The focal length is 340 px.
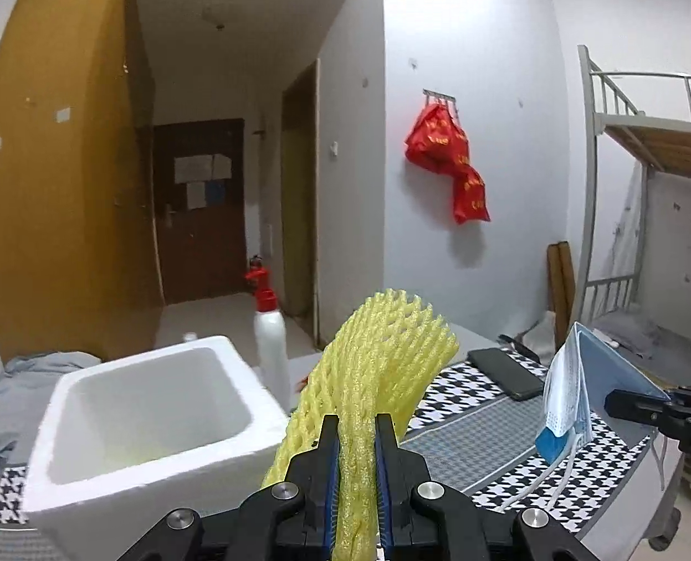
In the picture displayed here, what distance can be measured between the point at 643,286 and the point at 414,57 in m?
1.95

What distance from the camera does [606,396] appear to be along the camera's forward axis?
169 mm

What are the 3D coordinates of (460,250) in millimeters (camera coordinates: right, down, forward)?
(599, -172, 1720)

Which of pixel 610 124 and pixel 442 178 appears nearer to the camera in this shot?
pixel 610 124

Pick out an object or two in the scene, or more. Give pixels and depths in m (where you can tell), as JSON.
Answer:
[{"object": "brown door", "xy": [201, 209], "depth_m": 3.553}, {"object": "yellow foam net", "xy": [381, 361]}, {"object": "bunk bed", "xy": [686, 134]}, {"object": "tabletop", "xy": [470, 444], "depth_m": 0.367}, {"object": "white foam box", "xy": [148, 422], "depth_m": 0.264}]

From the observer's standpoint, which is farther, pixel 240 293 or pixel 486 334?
pixel 240 293

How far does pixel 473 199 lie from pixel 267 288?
1.42m

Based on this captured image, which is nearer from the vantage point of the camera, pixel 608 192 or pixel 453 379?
pixel 453 379

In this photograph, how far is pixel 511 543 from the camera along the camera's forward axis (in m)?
0.05

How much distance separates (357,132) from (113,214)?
4.546ft

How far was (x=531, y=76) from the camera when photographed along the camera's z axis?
5.631 ft

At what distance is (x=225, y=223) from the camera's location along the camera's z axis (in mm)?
3703

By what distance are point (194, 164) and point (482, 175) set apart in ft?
9.97

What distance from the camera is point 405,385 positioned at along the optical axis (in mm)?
124

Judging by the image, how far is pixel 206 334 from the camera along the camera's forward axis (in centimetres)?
270.9

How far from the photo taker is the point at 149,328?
2.42m

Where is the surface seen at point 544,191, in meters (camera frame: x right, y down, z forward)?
(1.313, -0.647, 1.962)

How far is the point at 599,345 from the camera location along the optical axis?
0.17m
